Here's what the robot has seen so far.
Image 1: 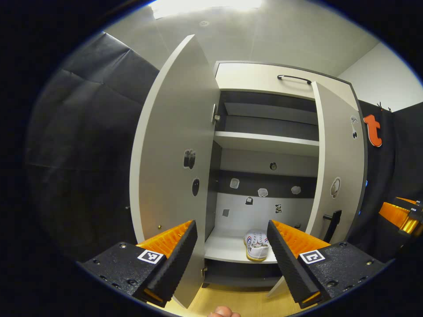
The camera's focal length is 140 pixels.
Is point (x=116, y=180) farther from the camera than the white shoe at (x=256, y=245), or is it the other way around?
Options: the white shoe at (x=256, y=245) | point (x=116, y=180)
point (x=116, y=180)
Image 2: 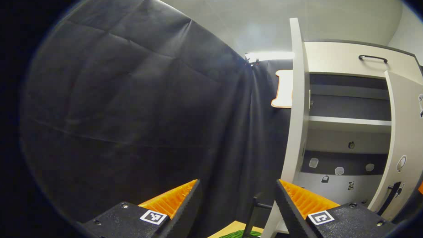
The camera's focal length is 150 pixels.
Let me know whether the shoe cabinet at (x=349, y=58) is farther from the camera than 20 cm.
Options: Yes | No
Yes
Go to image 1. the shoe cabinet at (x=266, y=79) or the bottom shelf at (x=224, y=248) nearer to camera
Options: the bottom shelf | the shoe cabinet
the shoe cabinet
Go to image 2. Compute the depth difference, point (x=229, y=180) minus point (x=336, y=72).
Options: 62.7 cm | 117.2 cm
62.7 cm
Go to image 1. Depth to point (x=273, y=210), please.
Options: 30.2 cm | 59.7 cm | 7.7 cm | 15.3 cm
59.7 cm
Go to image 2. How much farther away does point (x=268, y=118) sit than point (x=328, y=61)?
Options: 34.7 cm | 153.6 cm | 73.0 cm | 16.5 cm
73.0 cm
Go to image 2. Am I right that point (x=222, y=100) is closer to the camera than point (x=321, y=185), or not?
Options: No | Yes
No
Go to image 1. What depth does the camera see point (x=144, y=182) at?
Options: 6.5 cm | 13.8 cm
13.8 cm
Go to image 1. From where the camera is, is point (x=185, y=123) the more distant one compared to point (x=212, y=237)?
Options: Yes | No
No
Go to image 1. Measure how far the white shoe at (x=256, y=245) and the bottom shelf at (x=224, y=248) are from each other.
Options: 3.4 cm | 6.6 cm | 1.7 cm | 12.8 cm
12.8 cm
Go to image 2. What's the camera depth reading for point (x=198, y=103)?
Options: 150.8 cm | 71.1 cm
71.1 cm
